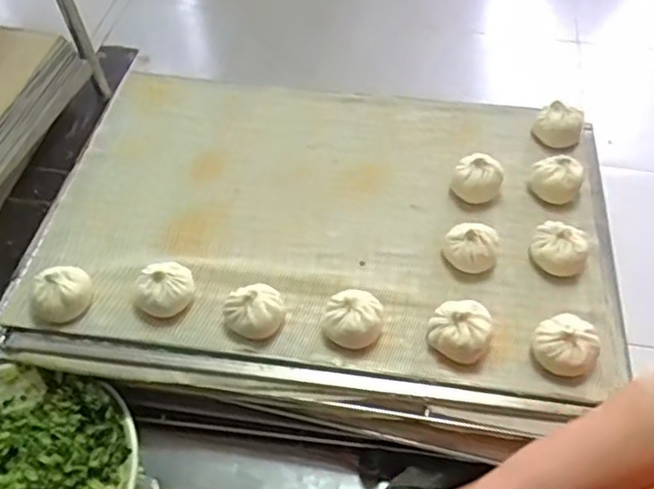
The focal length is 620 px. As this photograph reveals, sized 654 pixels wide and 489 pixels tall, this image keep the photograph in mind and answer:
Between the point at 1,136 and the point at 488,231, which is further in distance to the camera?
the point at 1,136

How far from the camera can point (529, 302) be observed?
636 mm

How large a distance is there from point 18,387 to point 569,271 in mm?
570

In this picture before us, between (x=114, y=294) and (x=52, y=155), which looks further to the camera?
(x=52, y=155)

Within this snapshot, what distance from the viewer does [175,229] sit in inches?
27.79

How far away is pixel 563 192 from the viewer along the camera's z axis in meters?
0.69

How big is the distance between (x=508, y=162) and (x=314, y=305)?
29.8 cm

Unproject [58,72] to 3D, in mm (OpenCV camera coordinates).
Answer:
(-823, -527, 1908)

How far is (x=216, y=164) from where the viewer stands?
75.9cm

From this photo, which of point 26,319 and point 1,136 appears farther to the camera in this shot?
point 1,136

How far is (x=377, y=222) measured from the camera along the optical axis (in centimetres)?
70.6

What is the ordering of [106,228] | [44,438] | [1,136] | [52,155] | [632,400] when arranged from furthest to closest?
[52,155]
[1,136]
[106,228]
[44,438]
[632,400]

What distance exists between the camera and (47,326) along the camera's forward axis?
61.6 cm

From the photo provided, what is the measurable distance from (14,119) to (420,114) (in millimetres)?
1442

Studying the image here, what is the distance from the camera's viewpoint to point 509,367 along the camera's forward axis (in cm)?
58.8

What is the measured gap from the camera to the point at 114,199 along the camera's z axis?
2.365ft

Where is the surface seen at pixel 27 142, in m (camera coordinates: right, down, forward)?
(-0.883, -0.302, 1.835)

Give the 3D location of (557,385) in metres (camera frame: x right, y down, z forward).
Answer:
(0.213, 0.130, 0.574)

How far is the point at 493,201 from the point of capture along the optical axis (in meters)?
0.70

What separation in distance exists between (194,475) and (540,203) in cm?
47.7

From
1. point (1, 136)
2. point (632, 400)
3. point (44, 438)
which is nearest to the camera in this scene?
point (632, 400)

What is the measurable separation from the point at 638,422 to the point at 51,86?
1922 mm

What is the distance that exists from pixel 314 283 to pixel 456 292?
5.74 inches
